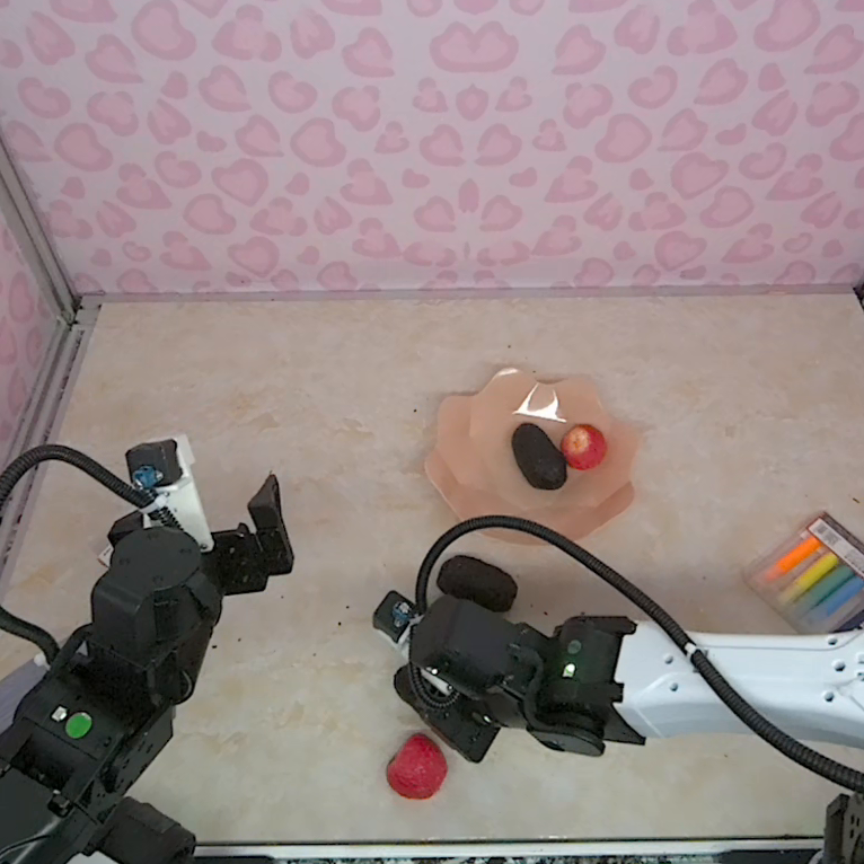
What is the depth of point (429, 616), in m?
0.659
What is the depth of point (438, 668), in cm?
61.9
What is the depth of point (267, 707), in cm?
86.3
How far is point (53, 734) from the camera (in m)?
0.517
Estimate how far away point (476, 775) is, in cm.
82.1
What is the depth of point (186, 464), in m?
0.643
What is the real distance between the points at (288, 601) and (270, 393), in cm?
30.0
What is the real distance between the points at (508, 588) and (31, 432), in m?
0.683
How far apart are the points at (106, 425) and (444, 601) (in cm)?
63.0
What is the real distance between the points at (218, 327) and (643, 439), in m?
0.608
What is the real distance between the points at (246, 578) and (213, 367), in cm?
53.8
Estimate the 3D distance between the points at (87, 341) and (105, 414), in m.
0.140
